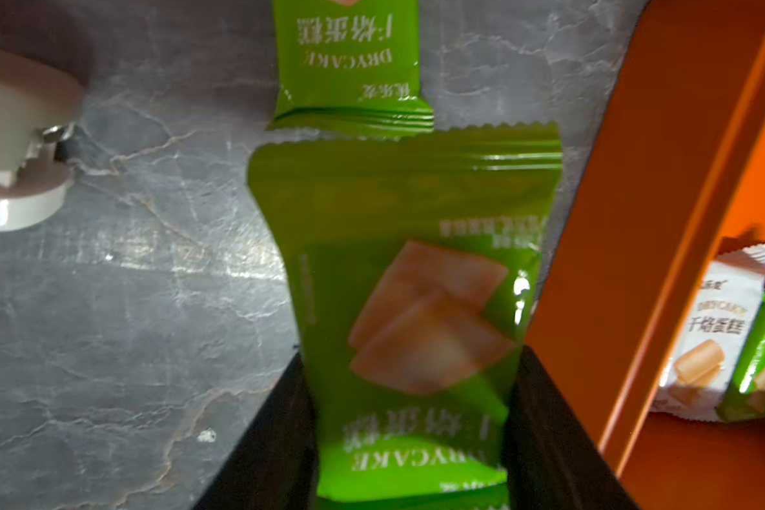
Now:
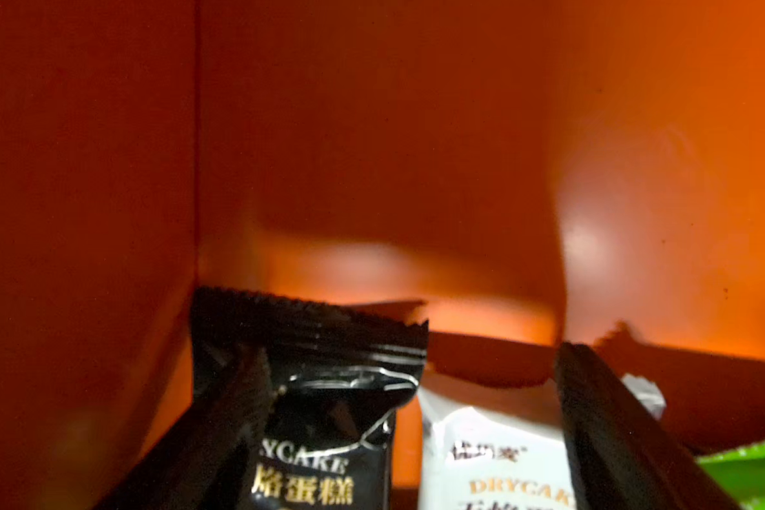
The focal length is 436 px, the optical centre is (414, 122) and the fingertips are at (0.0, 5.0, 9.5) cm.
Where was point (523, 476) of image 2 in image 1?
[719, 299]
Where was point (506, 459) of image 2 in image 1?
[715, 288]
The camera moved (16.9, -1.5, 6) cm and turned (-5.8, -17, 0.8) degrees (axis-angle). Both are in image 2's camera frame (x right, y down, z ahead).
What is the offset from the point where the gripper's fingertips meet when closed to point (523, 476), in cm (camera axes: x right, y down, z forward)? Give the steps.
Match in image 1: (719, 299)
Lens distortion: small
With the camera's turn undone = (719, 299) rotated by (5.8, 17, -0.8) degrees = (953, 290)
Parallax in x = 953 - 523 = 430 px
Pixels from centre = 953 - 414 = 539 px
Depth = (focal length * move right - pixels from centre * move ahead) / parallax = (436 * 16.9 - 539 * 6) / 430 = (7368.4 - 3234) / 430 = 4134.4 / 430 = 9.6 cm
Right of the camera ~ 2.4 cm
Down from the camera ~ 7.3 cm
From the fingertips = (right, down, depth) - fingertips = (2.4, 7.3, 9.6) - (0.0, 5.0, 9.5) = (2.4, 2.3, 0.1) cm
Would the fingertips close on that exact spot? no
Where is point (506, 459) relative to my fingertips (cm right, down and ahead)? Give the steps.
Match in image 1: (715, 288)
Lens distortion: small
With the camera's turn undone = (715, 288) rotated by (5.8, 17, -0.8) degrees = (947, 276)
Parallax in x = 947 - 506 = 441 px
Pixels from centre = 947 - 414 = 533 px
Depth = (focal length * move right - pixels from centre * move ahead) / parallax = (436 * 16.9 - 533 * 6) / 441 = (7368.4 - 3198) / 441 = 4170.4 / 441 = 9.5 cm
Right of the camera ~ 2.0 cm
Down from the camera ~ 6.9 cm
From the fingertips = (right, down, depth) - fingertips = (2.0, 6.9, 9.5) - (0.0, 5.0, 9.5) = (2.0, 1.9, 0.0) cm
Would the fingertips close on that exact spot? maybe
